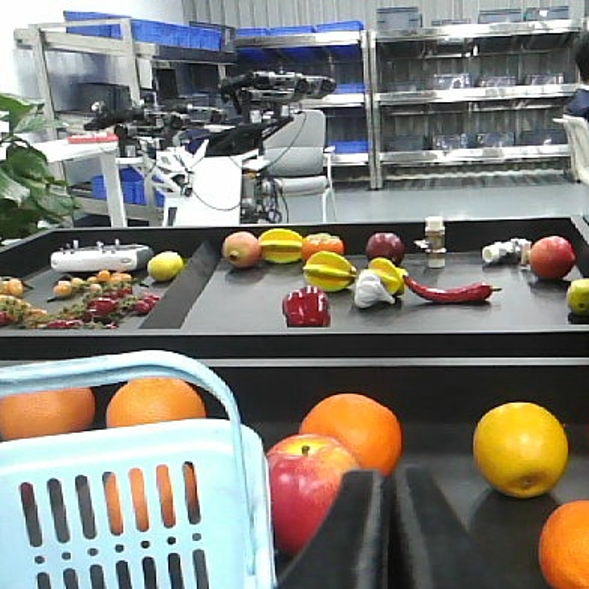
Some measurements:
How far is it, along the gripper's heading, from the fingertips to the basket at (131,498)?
31.5 cm
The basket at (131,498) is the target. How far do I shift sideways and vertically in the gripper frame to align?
Left by 15.7 cm and down by 19.9 cm
